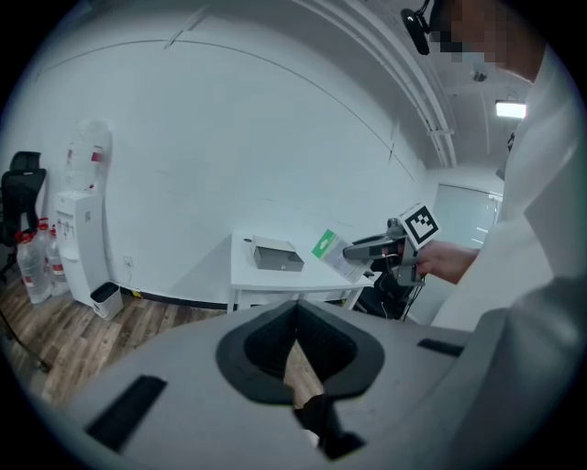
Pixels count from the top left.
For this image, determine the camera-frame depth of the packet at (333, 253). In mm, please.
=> 303
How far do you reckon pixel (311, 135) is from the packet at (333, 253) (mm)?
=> 1051
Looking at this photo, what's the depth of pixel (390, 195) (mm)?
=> 1567
